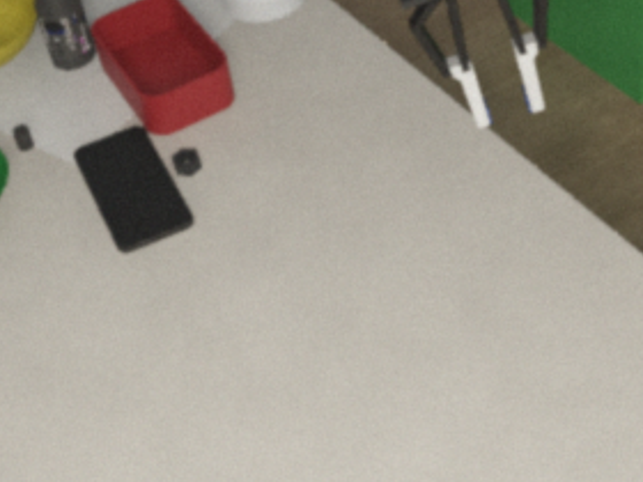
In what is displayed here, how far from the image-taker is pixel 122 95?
4.651 feet

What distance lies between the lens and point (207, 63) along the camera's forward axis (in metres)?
1.437

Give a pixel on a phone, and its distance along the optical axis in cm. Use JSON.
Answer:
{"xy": [132, 189], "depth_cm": 131.5}

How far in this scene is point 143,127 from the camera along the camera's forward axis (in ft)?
4.515

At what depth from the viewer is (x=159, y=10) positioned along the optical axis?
57.80 inches

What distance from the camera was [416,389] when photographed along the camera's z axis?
3.714 ft

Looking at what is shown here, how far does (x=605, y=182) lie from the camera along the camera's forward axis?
2254 millimetres

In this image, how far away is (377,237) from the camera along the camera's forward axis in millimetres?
1248
